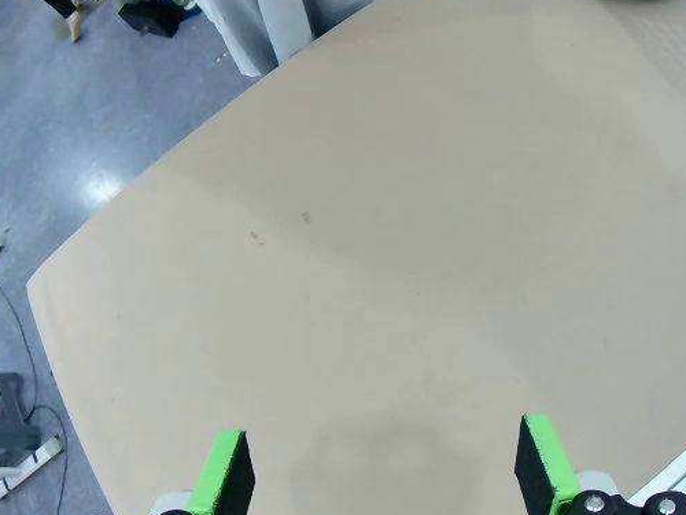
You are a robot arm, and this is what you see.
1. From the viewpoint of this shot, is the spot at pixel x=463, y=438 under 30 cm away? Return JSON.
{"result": false}
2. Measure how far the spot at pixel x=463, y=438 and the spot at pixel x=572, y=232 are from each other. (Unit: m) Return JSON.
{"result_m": 0.211}
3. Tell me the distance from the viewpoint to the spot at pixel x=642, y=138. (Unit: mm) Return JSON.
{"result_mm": 428}
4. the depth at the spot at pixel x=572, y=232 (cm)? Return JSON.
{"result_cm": 42.5}
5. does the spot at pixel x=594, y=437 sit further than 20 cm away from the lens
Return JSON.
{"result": true}
